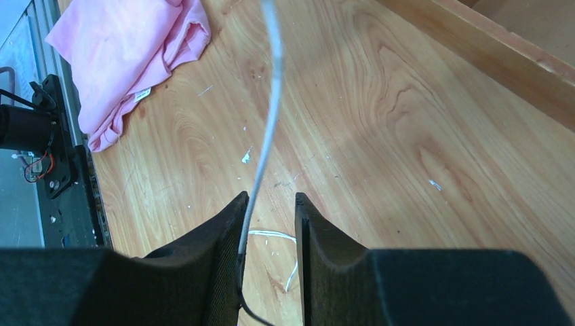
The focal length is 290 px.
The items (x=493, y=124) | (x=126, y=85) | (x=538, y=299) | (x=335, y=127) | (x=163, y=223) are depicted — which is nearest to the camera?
(x=538, y=299)

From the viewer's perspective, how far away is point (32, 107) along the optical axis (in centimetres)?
45.5

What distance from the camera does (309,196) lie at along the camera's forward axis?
0.241 meters

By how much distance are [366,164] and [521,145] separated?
9.5 centimetres

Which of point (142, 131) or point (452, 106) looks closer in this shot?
point (452, 106)

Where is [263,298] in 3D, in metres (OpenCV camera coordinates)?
(-0.019, 0.119, 0.252)

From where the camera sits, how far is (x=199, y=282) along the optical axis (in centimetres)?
5.9

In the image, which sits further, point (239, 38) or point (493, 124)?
point (239, 38)

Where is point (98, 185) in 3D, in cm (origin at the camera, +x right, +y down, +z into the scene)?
(-25.2, 3.2, 39.1)

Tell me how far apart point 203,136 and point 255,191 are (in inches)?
3.61

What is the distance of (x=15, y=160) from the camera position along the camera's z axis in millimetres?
520

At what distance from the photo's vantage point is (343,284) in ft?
0.148

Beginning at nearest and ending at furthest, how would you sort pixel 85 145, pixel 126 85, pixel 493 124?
pixel 493 124 < pixel 126 85 < pixel 85 145

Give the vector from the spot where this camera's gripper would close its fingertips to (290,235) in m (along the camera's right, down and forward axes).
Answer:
(0.011, 0.043, 0.097)

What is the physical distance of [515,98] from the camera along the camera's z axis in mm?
181

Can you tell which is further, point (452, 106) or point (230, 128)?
point (230, 128)

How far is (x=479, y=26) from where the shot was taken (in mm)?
154

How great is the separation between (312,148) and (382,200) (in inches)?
2.74

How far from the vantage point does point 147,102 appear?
358 mm

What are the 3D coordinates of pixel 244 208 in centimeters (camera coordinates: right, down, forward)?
(-1.7, 2.0, 12.3)

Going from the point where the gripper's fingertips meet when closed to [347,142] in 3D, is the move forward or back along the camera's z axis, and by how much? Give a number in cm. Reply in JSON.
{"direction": "forward", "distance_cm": 8.2}

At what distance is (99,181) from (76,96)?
161 mm

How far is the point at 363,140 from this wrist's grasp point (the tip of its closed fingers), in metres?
0.107

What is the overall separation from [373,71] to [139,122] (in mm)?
286

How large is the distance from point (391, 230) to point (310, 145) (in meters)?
0.091

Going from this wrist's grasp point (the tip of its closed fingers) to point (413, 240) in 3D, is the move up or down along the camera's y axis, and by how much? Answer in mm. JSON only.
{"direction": "down", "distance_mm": 35}

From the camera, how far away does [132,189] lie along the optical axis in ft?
1.163
